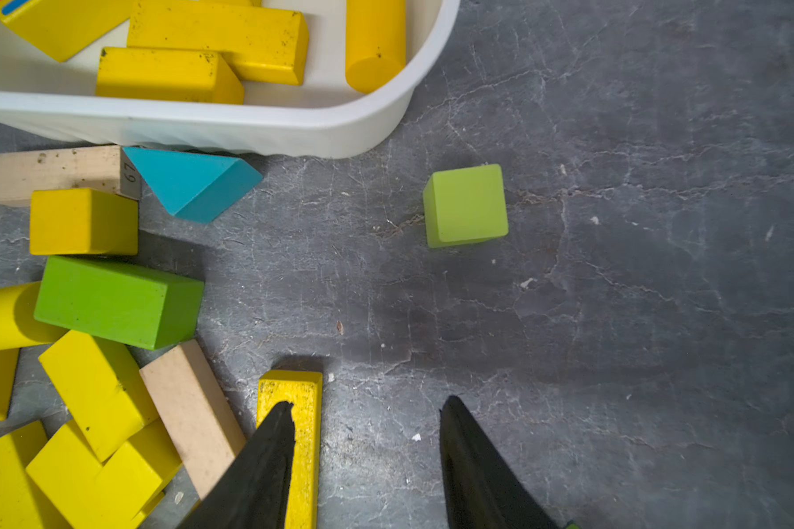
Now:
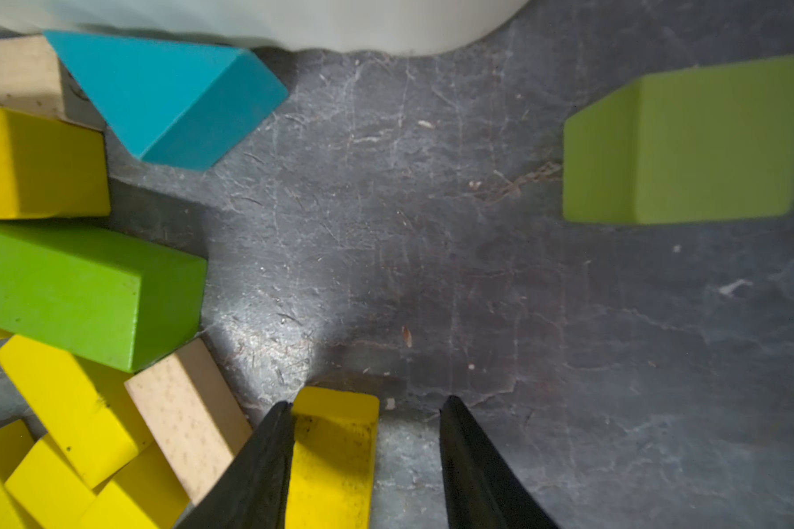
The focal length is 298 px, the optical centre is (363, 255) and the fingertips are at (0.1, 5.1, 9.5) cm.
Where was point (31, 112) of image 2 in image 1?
[101, 189]
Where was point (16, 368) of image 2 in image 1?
[54, 365]
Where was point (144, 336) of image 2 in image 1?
[163, 327]
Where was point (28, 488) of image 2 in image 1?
[45, 470]
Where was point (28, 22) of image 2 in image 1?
[104, 138]
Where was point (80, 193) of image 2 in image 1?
[122, 238]
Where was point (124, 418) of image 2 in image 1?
[135, 399]
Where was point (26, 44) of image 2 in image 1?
[101, 150]
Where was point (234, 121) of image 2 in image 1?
[231, 194]
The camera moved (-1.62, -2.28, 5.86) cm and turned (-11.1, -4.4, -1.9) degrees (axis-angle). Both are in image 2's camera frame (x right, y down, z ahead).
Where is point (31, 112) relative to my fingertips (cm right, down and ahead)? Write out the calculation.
Match in image 1: (101, 189)
Lens distortion: small
Corrected for the turn = (101, 189) rotated by (11.1, 4.4, 1.9) degrees = (127, 123)
Parallax in x = 127 − 31 = 96 px
Pixels from centre = 127 − 363 = -236 px
Depth = (focal length × move right − pixels from centre × move ahead) ÷ parallax = (298 × (-1.62) − (-236) × 5.86) ÷ 96 = (-482.76 − (-1382.96)) ÷ 96 = 900.2 ÷ 96 = 9.4 cm
Right of the camera ≈ -10.6 cm
Down from the camera ≈ -4.2 cm
From the fingertips = (right, down, depth) − fingertips = (-10.6, -4.2, 9.4) − (0.1, 5.1, 9.5) = (-10.7, -9.3, -0.1) cm
Would closing now pinch that exact spot? no
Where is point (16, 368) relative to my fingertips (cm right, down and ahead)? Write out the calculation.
Match in image 1: (54, 365)
Lens distortion: small
Corrected for the turn = (54, 365) rotated by (11.1, 4.4, 1.9) degrees = (108, 289)
Parallax in x = 108 − 16 = 92 px
Pixels from centre = 108 − 363 = -255 px
Depth = (focal length × move right − pixels from centre × move ahead) ÷ parallax = (298 × (-1.62) − (-255) × 5.86) ÷ 92 = (-482.76 − (-1494.3)) ÷ 92 = 1011.54 ÷ 92 = 11.0 cm
Right of the camera ≈ -12.9 cm
Down from the camera ≈ 3.9 cm
From the fingertips = (right, down, depth) − fingertips = (-12.9, 3.9, 11.0) − (0.1, 5.1, 9.5) = (-13.0, -1.2, 1.5) cm
Would closing now pinch that exact spot? no
